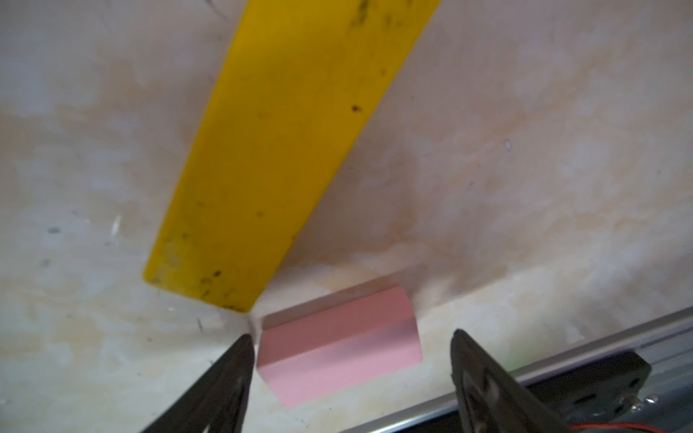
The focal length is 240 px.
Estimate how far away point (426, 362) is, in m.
0.129
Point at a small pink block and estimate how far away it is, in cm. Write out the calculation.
Location: (338, 352)
Edges: (260, 374), (415, 321)
Size in pixels = sqrt((415 - 260)^2 + (374 - 321)^2) = 164 px
True size: about 6.1 cm
Distance from the camera = focal length * true size / size in pixels = 240 * 6.1 / 164 = 8.9 cm
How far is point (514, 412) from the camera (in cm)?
6.4
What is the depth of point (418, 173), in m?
0.079
